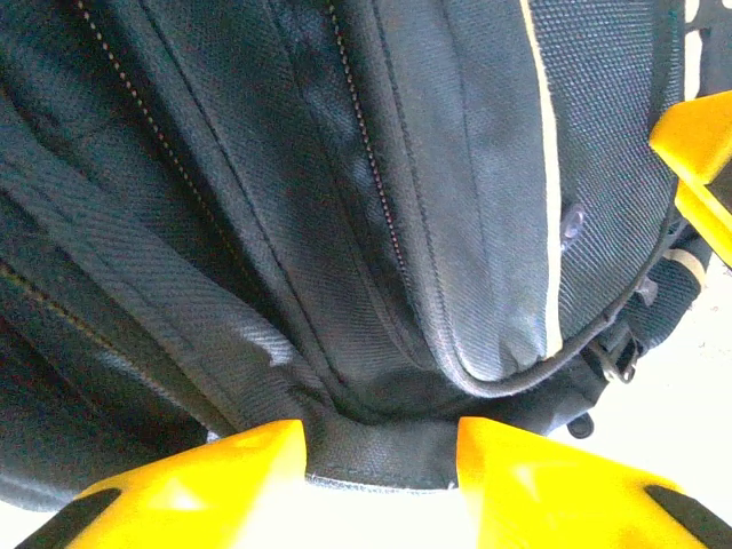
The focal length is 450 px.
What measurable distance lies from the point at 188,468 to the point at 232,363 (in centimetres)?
2.2

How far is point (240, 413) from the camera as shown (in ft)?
0.294

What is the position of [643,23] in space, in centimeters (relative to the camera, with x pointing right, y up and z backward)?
(8.4, 7.5, -13.3)

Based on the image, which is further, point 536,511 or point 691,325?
point 691,325

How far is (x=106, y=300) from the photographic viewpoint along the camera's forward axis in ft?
0.252

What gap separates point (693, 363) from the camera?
0.562m

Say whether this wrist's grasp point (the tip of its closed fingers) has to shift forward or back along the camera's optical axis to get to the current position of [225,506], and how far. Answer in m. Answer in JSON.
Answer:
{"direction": "back", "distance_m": 0.031}

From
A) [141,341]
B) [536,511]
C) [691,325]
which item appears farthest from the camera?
[691,325]

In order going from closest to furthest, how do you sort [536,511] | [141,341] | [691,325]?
[536,511]
[141,341]
[691,325]

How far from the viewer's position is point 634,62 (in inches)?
5.32

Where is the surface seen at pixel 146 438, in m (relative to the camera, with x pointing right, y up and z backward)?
(-0.045, -0.034, -0.093)

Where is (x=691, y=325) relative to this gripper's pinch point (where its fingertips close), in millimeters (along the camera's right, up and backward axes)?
(412, -30, -467)

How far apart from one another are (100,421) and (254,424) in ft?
0.100

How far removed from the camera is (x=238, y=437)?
0.081 meters

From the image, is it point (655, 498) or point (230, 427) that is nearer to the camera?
point (655, 498)

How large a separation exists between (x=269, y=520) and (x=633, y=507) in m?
0.051

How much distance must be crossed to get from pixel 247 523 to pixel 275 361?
4.0 centimetres

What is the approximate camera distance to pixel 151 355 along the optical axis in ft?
0.267

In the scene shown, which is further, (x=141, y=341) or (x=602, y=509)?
(x=141, y=341)

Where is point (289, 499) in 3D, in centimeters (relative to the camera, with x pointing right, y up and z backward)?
(-1.3, -4.1, -8.1)

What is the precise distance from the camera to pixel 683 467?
56.2 centimetres

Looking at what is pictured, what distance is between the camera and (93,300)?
7.6 centimetres

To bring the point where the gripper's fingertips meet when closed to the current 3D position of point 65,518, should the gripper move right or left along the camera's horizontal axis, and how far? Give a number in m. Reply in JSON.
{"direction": "left", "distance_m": 0.041}

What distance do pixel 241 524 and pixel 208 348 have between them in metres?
0.036

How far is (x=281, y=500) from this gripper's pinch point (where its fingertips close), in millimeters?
24

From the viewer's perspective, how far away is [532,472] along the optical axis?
0.069 metres

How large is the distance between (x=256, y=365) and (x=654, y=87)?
0.148 metres
